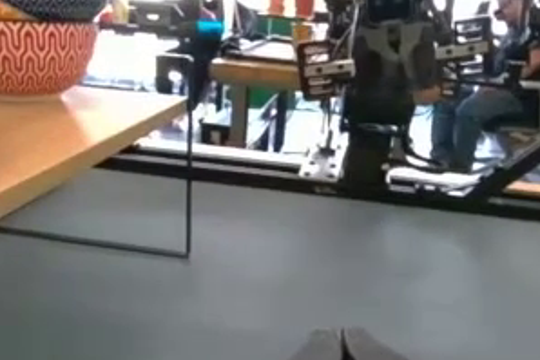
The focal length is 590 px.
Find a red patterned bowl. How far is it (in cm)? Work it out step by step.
Position in the image: (35, 55)
Endpoints: (34, 95), (37, 23)
Size in the image = sqrt((37 - 34)^2 + (95 - 23)^2) = 72 px
Real size: about 5.1 cm
Depth = focal length * real size / size in the image = 590 * 5.1 / 72 = 41.8 cm
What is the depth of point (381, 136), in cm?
73.3
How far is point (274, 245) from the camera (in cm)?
60.8
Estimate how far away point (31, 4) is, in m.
0.387
